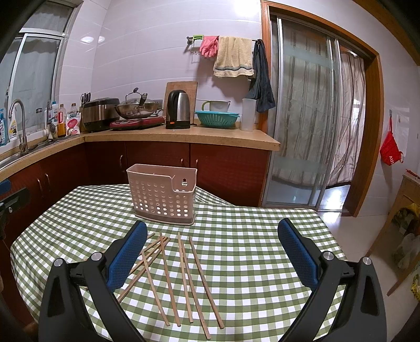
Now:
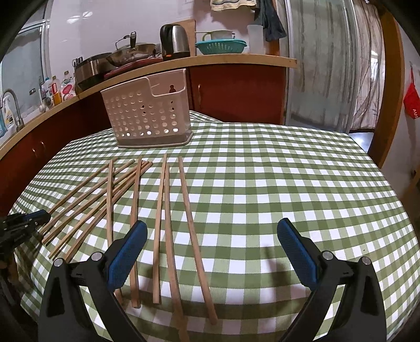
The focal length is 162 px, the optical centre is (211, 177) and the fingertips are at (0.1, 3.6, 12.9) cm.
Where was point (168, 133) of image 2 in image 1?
[180, 216]
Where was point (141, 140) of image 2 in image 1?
[157, 216]
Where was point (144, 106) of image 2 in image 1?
[165, 196]
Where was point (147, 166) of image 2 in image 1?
[167, 240]
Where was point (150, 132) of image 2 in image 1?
[166, 213]
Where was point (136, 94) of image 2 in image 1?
[159, 186]
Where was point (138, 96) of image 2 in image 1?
[161, 188]
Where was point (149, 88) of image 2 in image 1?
[171, 184]
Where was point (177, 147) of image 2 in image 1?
[186, 226]
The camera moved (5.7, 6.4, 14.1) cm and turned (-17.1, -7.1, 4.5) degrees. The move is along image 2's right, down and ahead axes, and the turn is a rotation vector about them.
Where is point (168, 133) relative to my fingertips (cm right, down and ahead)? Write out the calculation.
In image 1: (180, 216)
Lens distortion: too large to triangulate
Depth by eye ~ 29.5 cm
Right of the camera ~ -8.2 cm
Down from the camera ~ -8.3 cm
From the fingertips = (right, down, depth) - fingertips = (-8.2, -8.3, 29.5) - (0.1, 3.6, 12.9) = (-8.3, -11.9, 16.6) cm
Would the fingertips close on that exact spot? no
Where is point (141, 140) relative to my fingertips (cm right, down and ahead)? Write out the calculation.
In image 1: (157, 216)
Lens distortion: too large to triangulate
Depth by eye ~ 31.0 cm
Right of the camera ~ -14.7 cm
Down from the camera ~ -7.8 cm
From the fingertips = (right, down, depth) - fingertips = (-14.7, -7.8, 31.0) - (0.1, 3.6, 12.9) = (-14.8, -11.4, 18.1) cm
Would the fingertips close on that exact spot? no
